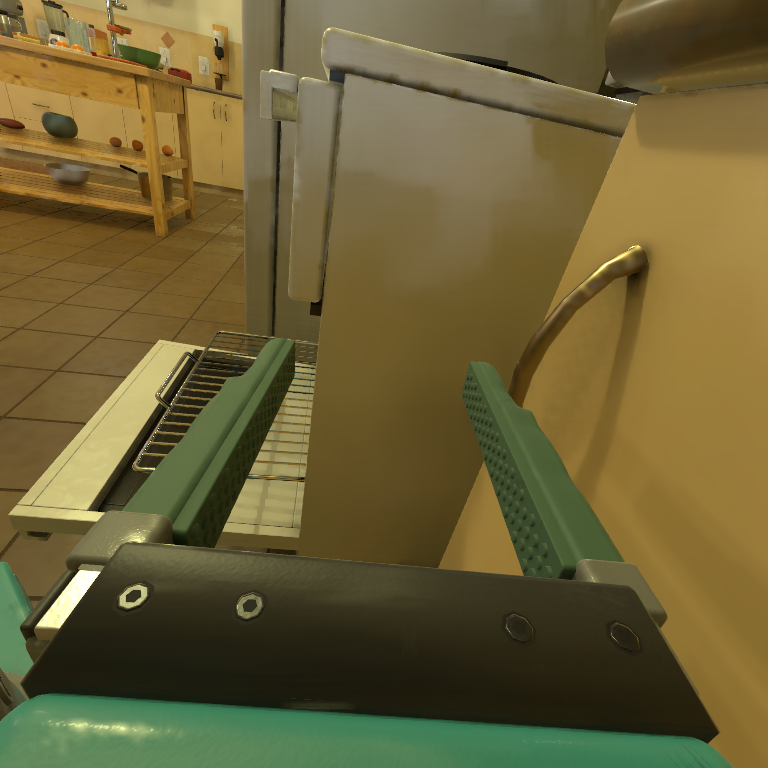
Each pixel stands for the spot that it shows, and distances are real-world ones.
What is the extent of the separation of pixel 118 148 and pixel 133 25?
2069 millimetres

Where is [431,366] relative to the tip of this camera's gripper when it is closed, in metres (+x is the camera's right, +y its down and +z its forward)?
(0.058, -0.014, 0.298)

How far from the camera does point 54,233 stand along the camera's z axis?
7.573 feet

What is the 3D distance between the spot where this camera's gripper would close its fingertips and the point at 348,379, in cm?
30.0

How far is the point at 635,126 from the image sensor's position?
0.592 ft

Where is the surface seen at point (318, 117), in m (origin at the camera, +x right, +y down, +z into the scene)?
(-0.054, -0.220, 0.323)

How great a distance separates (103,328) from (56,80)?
1.683 meters

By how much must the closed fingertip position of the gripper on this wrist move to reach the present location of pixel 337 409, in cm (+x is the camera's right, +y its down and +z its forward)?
(-5.7, 3.9, 32.0)

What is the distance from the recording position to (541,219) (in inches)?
15.10

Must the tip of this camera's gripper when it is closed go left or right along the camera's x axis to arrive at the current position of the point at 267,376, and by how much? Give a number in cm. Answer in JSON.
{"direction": "left", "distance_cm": 3.8}

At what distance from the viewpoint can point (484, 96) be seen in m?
0.326

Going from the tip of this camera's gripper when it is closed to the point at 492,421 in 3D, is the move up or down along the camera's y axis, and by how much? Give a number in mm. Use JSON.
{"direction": "down", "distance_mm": 19}

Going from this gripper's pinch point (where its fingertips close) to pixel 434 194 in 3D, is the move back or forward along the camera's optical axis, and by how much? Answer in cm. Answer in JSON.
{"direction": "forward", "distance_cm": 19.5}

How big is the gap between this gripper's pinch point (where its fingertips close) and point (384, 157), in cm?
26.0

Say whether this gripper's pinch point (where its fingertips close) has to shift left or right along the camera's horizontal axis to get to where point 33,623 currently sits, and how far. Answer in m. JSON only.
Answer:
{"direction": "left", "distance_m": 0.048}

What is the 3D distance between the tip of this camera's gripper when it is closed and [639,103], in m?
0.170

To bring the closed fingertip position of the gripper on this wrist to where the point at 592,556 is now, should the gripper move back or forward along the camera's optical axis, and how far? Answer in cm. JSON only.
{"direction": "back", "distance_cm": 8.8}

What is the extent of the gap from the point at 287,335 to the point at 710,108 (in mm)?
1091

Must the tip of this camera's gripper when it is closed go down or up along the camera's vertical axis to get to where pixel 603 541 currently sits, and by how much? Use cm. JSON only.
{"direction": "down", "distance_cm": 4.0}

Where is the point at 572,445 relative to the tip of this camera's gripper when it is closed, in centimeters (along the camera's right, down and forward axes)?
(9.8, 3.8, 3.3)
